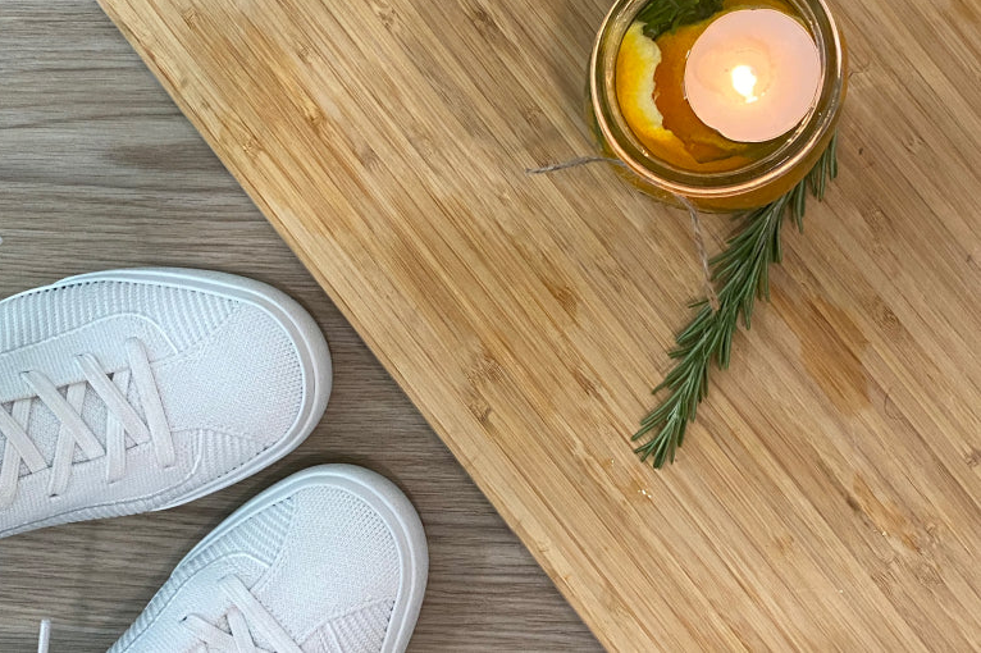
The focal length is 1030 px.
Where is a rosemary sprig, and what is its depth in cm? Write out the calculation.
Position in the image: (731, 310)
Endpoints: (642, 459), (831, 138)
Span in the image = √((831 − 642)² + (459 − 138)²) = 373 px
Physical span ≈ 12.1 cm
Distance = focal length × physical span ÷ span in the image = 1030 × 12.1 ÷ 373 = 33.4 cm
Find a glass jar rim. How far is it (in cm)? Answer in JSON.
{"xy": [802, 131], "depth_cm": 27.2}
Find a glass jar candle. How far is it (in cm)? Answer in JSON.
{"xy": [717, 78], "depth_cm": 27.0}
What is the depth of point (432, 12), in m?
0.351
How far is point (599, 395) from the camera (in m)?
0.351
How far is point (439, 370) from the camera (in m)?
0.360
